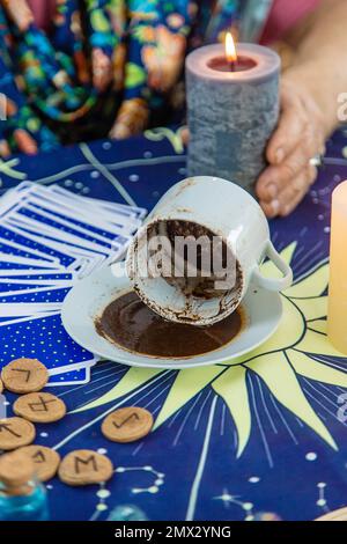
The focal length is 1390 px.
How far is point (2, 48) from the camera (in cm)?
104.1
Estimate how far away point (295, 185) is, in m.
0.956
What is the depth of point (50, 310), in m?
0.839
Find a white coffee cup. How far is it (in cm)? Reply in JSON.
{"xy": [222, 225], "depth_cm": 77.1}
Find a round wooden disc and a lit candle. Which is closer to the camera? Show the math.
Round wooden disc: at (85, 468), depth ≈ 71.4 cm
Lit candle: at (231, 109), depth ≈ 90.0 cm
Comparison: 71.4 < 90.0
Closer: round wooden disc
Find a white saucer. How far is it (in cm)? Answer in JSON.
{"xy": [117, 286], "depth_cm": 83.6}
